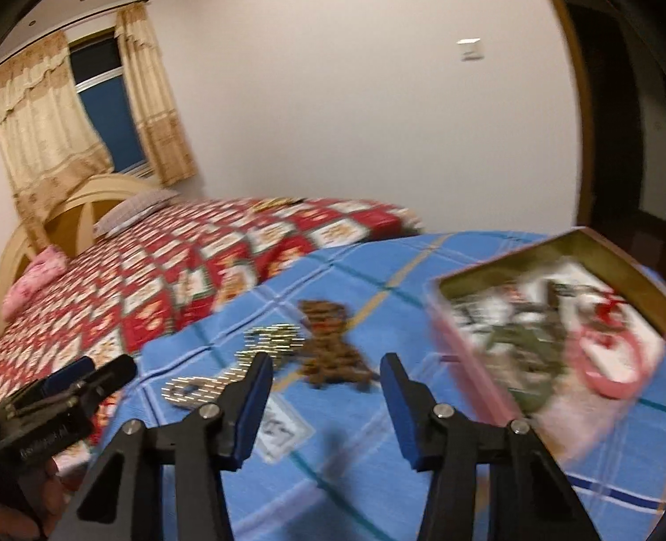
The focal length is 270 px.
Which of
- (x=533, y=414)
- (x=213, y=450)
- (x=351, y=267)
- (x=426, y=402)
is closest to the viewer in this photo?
(x=213, y=450)

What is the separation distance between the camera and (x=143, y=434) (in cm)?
5.5

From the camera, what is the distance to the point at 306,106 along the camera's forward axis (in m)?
1.392

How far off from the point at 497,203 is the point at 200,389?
1279mm

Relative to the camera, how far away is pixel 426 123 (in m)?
1.057

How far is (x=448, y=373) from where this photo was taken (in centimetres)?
16.3

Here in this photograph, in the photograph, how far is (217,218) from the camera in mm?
703

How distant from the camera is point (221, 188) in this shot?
2106 mm

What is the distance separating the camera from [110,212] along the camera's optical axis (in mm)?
1290

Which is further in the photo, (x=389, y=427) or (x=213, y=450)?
(x=389, y=427)

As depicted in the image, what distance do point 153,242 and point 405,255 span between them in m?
0.774

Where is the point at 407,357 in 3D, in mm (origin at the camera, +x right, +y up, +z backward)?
(54, -62, -182)

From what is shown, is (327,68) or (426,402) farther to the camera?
(327,68)

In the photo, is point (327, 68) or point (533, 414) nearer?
point (533, 414)

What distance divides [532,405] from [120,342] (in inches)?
16.91

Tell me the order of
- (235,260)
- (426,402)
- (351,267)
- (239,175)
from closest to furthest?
(426,402) → (351,267) → (235,260) → (239,175)

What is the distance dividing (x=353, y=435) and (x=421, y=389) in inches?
3.16

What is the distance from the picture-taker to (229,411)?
74 mm

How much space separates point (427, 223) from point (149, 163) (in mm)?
1958

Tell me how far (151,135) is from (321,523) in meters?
2.258

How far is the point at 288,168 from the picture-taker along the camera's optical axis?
5.805 feet

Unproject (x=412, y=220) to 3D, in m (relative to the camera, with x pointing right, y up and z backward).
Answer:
(0.160, 0.101, -0.525)

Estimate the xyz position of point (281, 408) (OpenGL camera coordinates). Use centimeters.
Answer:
(-3.5, -9.5, -16.7)
